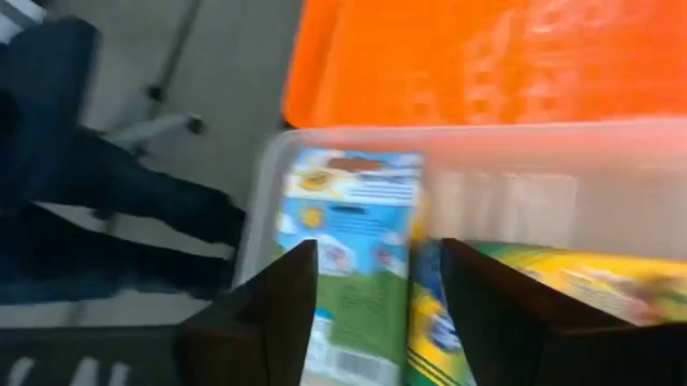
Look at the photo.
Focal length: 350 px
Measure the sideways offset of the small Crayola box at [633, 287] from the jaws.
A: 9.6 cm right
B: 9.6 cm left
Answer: A
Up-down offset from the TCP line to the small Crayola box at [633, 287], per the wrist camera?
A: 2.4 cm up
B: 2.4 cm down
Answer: B
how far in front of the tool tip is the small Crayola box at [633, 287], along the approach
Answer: 1.3 cm.
